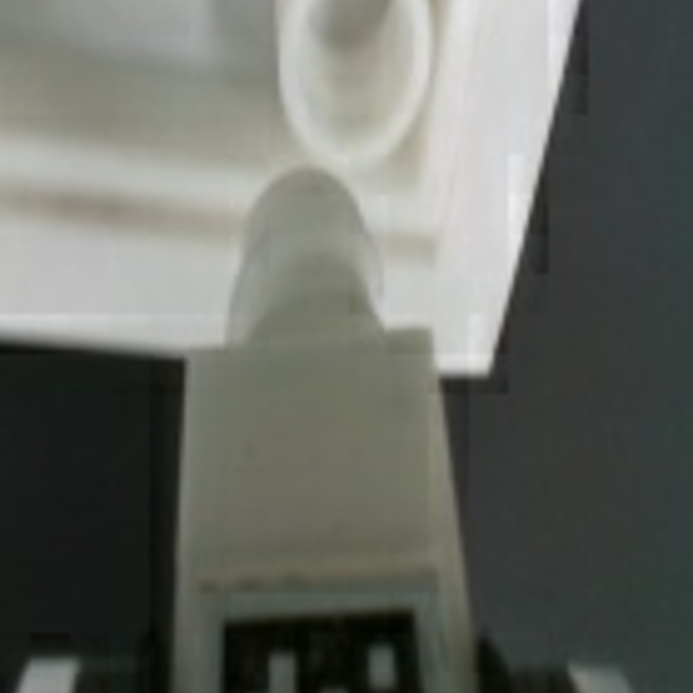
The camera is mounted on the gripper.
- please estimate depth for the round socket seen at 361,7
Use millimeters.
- I'd estimate 185mm.
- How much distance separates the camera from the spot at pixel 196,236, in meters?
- That's 0.182m.
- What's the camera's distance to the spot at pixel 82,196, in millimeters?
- I'd say 174mm.
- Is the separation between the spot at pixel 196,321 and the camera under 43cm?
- Yes.
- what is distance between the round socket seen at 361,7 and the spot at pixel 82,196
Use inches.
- About 2.7in, straight-line.
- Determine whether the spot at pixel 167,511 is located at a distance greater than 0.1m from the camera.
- Yes.
